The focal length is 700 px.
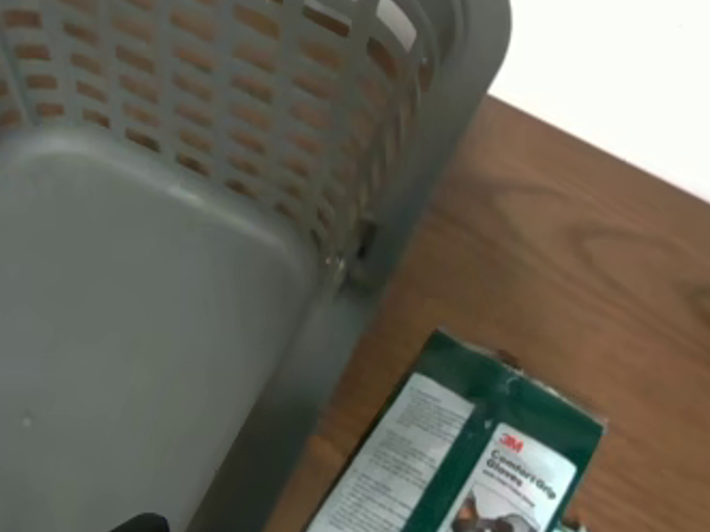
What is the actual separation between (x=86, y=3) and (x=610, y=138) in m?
0.419

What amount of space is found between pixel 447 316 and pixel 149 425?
21.6 cm

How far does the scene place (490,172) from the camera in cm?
58.2

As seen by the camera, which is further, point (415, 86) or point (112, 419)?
point (112, 419)

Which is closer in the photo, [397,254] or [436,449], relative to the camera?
[397,254]

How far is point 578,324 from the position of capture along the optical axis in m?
0.528

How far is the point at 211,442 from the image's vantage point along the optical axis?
16.87 inches

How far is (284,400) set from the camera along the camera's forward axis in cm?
19.7

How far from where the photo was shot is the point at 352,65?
0.334 metres

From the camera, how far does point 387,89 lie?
0.333m

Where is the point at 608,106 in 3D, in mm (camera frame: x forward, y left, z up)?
(577, -216, 137)

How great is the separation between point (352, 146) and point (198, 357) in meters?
0.168

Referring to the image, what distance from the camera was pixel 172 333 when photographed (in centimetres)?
45.2

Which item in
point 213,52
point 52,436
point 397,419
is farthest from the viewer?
point 397,419

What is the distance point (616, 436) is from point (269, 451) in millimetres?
377

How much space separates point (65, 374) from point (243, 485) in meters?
0.283

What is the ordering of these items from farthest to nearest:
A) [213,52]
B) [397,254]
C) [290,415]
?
[213,52], [397,254], [290,415]

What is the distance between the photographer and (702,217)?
597mm

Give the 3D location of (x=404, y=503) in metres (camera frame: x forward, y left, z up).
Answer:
(0.428, -0.031, -0.148)

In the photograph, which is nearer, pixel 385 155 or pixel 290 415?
pixel 290 415

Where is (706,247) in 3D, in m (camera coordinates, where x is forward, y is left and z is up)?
(0.582, -0.312, 0.017)

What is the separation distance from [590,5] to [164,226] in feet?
1.136

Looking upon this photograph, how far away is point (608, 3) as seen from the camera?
50.6cm
